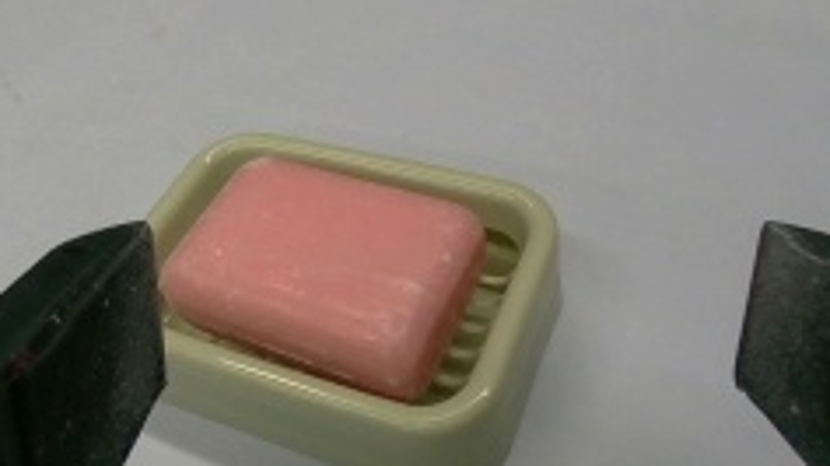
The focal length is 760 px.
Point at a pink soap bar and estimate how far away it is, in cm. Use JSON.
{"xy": [323, 264], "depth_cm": 19.6}
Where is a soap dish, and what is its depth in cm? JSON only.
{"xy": [429, 443], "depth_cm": 17.9}
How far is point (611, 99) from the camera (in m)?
0.29
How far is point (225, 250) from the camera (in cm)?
20.3
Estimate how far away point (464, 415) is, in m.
0.18
